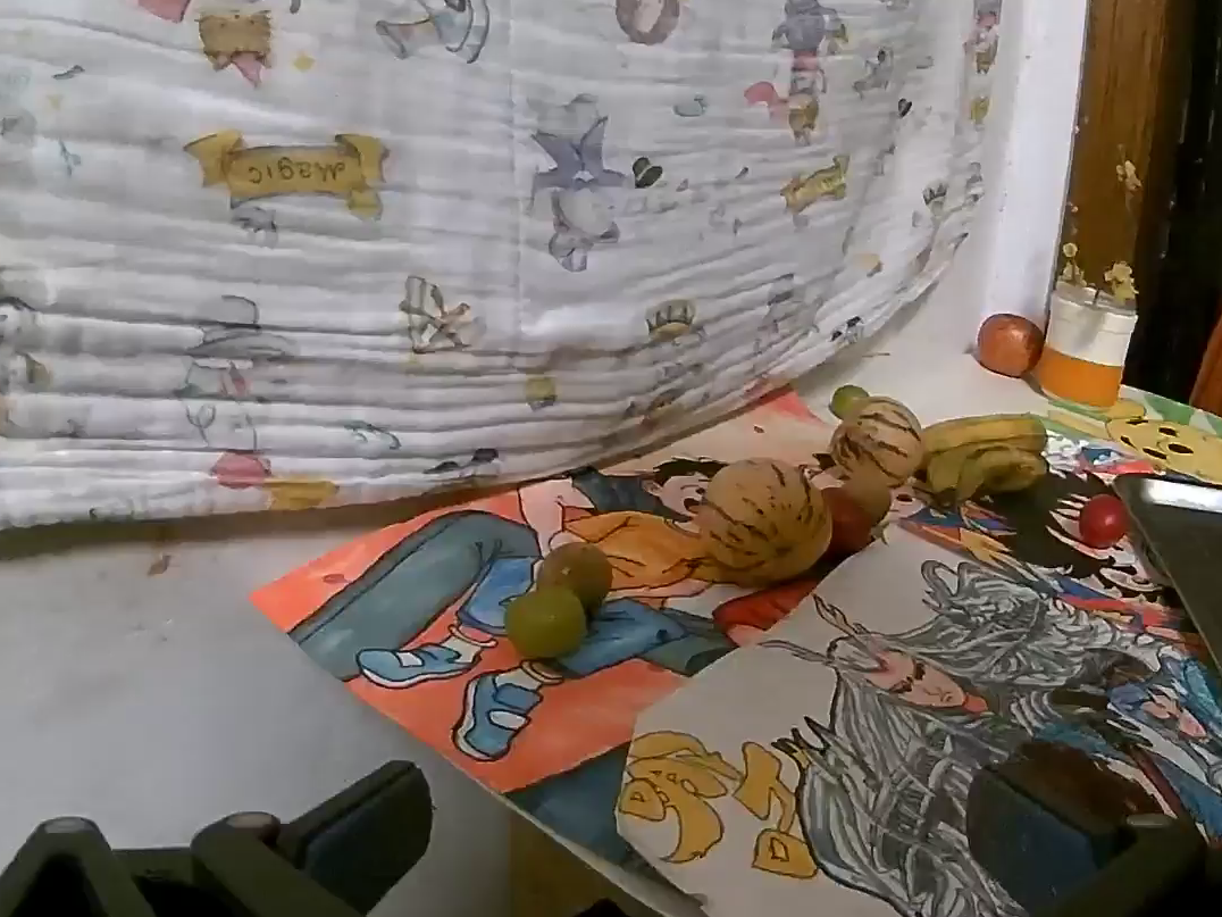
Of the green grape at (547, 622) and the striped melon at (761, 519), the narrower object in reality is the green grape.
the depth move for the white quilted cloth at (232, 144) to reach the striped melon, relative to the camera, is farther
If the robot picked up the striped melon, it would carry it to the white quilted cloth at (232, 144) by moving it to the left in the frame.
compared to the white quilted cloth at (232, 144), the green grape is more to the right in this shot.
